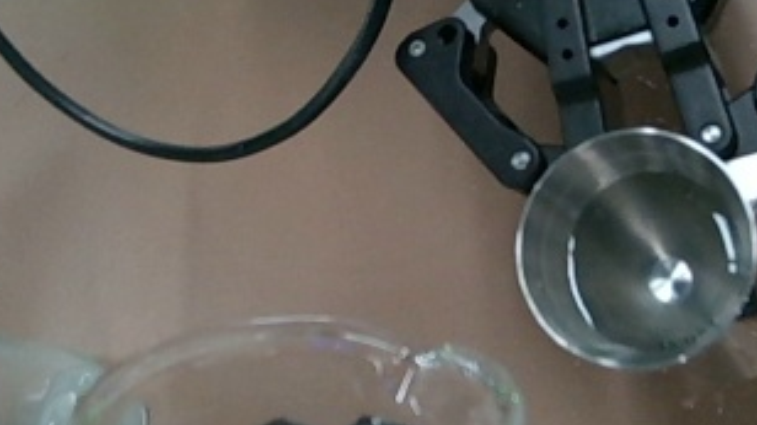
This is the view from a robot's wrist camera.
- Do you know how wide the cup is? A rough figure will do.
- 53 mm, roughly.
- How far away does the cup sit from the point where this was shot? A rough figure will do.
- Approximately 212 mm.
